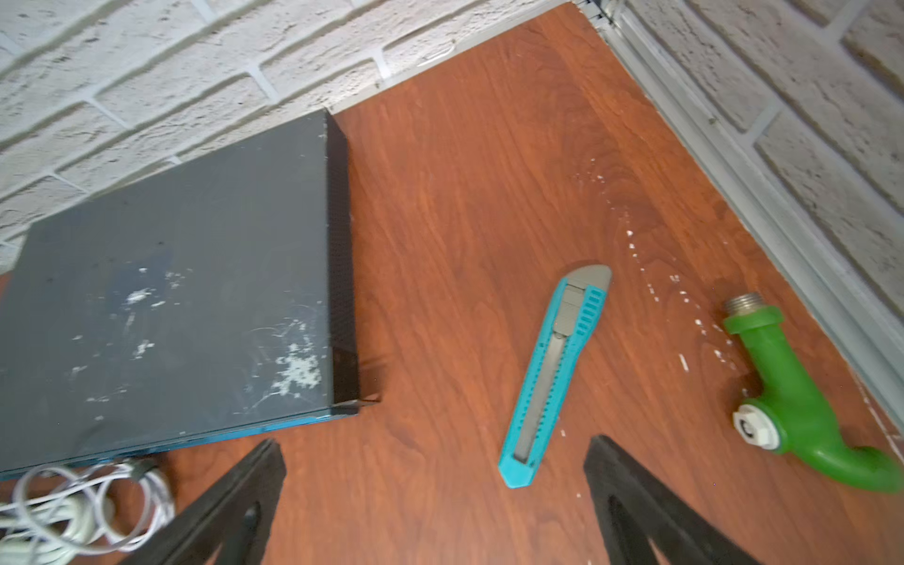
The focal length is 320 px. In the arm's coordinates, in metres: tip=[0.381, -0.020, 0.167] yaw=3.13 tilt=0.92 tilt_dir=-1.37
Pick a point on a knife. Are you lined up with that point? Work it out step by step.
Knife: at (552, 371)
Spot straight below the gripper: (497, 442)
Offset right in the picture ≈ 0.043 m
Offset up in the picture ≈ 0.044 m
Picture right, in the arm's axes = (cos(yaw), sin(yaw)) = (cos(3.13), sin(3.13)) = (-1.000, 0.012)
Picture up, in the arm's axes = (-sin(yaw), cos(yaw)) = (-0.012, -1.000)
Move = offset right * picture right + offset up * picture up = 0.043 * (-1.000, 0.012) + 0.044 * (-0.012, -1.000) = (-0.044, -0.043) m
Goal = tip + move = (0.381, -0.020) + (-0.044, -0.043) = (0.337, -0.063) m
Distance to move = sqrt((-0.044)^2 + (-0.043)^2) = 0.062 m
Lined up (within 0.02 m)? 0.062 >= 0.02, so no
